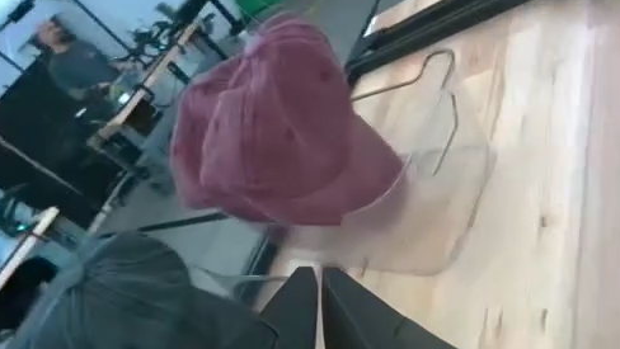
Could you tell me the width of the hat at (283,160) in centimeters? No need to be exact. Return JSON. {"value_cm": 20}
Estimate the distance between the camera and the hat at (283,160). Use centimeters. No need to be exact. Return JSON. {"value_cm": 34}
